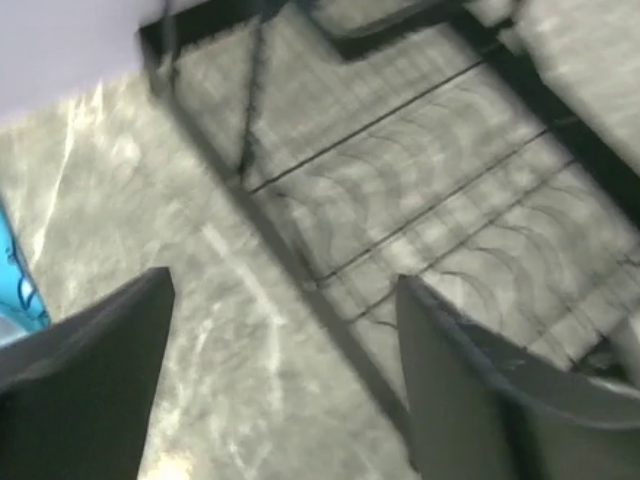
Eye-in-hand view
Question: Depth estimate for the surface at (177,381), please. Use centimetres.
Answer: Approx. 41.0 centimetres

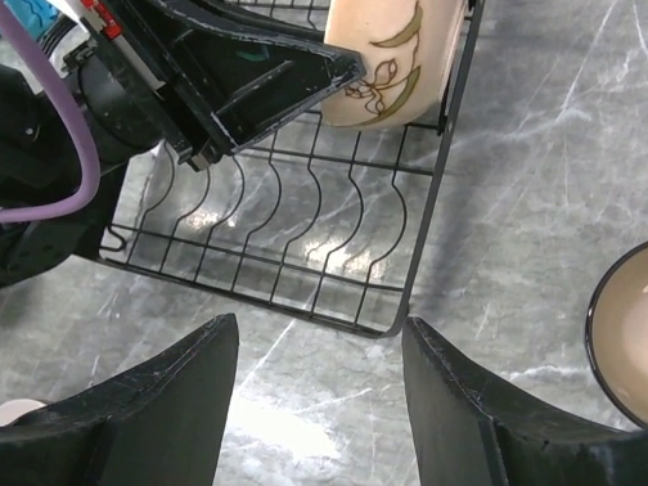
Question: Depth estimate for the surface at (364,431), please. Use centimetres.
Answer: Approx. 38.5 centimetres

